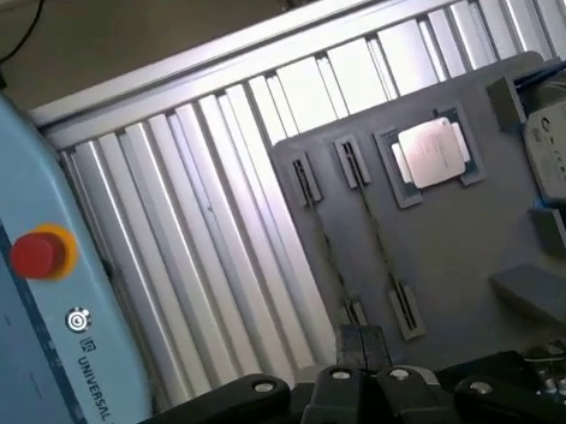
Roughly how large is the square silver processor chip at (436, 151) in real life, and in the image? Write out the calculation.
Actual size: about 4.9 cm
Endpoints: (398, 164), (464, 142)
Size in pixels = sqrt((464 - 398)^2 + (164 - 142)^2) = 70 px
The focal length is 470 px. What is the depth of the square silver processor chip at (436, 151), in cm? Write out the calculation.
Distance from the camera = focal length * actual size / size in pixels = 470 * 4.9 / 70 = 32.9 cm
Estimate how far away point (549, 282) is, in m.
0.278
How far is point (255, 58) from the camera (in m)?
0.352
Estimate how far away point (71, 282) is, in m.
0.313
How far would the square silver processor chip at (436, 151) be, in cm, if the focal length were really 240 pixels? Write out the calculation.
Distance from the camera = focal length * actual size / size in pixels = 240 * 4.9 / 70 = 16.8 cm
